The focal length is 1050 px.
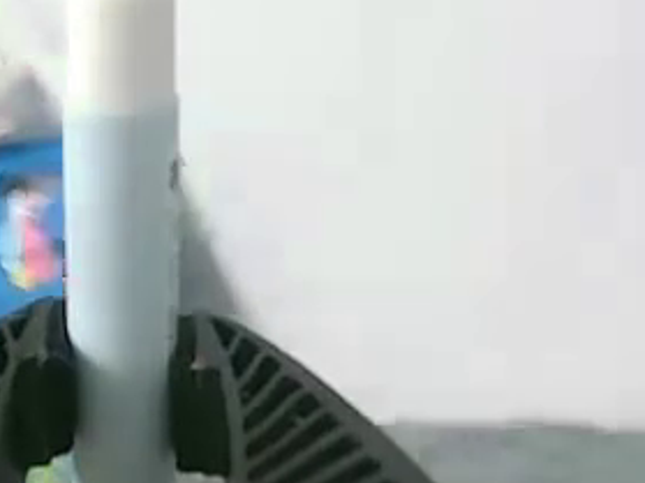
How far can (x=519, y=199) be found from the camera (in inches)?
22.04

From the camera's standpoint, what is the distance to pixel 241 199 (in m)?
0.652

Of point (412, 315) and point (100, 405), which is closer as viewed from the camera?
point (100, 405)

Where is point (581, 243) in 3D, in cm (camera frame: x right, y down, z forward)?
(12.8, 0.0, 55.7)

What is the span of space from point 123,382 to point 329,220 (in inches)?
19.75

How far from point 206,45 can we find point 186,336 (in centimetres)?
48.7

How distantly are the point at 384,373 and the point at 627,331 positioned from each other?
152 millimetres

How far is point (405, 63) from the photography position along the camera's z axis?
0.546 m

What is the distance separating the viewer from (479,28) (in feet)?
1.694

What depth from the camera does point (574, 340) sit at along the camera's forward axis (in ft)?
1.921

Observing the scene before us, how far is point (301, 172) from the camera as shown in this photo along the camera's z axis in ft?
2.031

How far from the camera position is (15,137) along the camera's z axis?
27.73 inches

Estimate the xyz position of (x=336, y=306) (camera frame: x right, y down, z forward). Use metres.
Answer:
(0.008, 0.039, 0.658)

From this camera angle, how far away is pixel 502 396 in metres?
0.618

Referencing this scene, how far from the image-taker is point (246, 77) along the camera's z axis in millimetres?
599

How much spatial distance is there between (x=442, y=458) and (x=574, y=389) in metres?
0.078

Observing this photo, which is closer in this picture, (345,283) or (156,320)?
(156,320)

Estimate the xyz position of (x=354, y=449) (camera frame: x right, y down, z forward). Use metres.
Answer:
(0.003, 0.020, 0.108)

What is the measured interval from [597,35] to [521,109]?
0.180 ft

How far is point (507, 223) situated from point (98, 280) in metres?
0.464

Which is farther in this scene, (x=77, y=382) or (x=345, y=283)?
(x=345, y=283)
